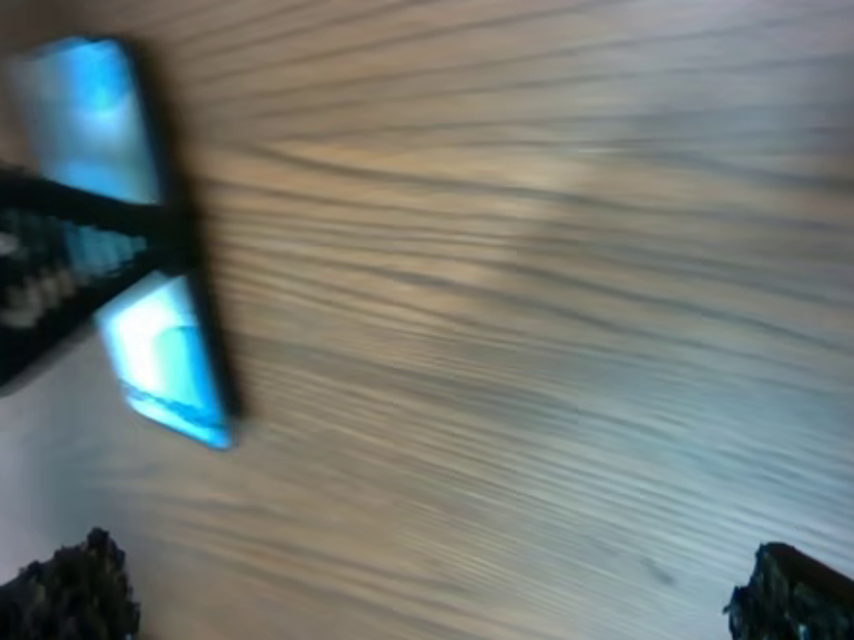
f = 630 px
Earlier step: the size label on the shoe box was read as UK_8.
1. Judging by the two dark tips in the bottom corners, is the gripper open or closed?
Open
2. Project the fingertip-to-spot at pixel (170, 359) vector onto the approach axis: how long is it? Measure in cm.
15.3cm
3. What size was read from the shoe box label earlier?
The size read from the shoe box label was UK_8.
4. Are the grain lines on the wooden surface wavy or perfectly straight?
Wavy
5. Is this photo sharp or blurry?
Blurry
